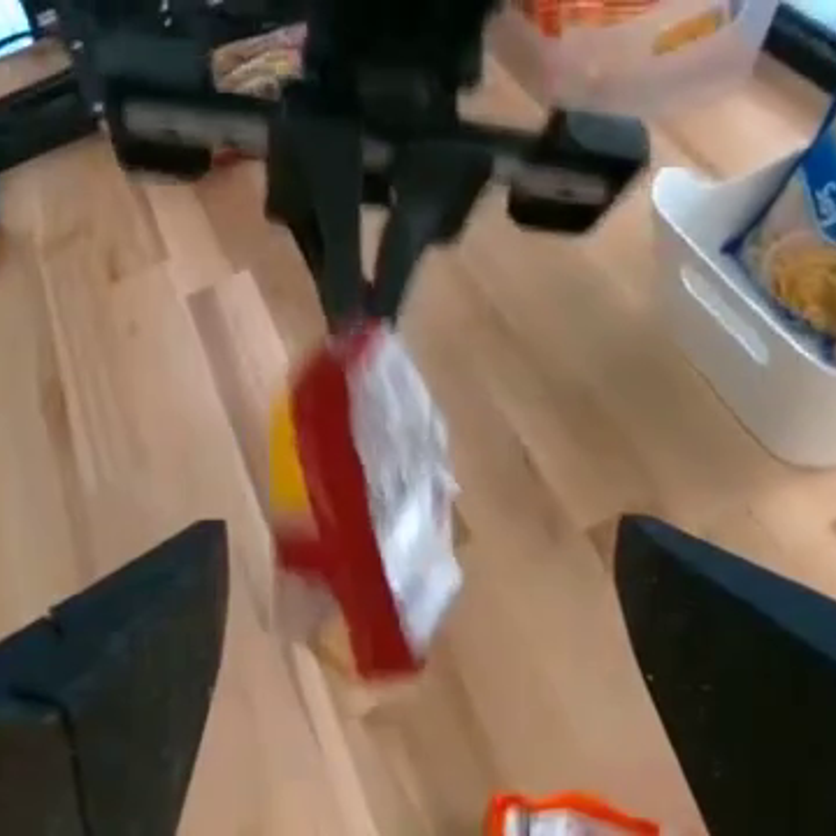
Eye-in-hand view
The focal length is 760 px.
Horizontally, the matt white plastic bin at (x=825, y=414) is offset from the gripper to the right.
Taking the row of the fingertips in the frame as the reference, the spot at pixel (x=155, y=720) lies below it.
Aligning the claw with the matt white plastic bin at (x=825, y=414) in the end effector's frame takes 0.171 m right and 0.045 m down.
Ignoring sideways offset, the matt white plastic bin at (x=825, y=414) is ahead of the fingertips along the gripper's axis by 0.178 m.
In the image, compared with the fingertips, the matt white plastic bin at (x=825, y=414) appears higher.
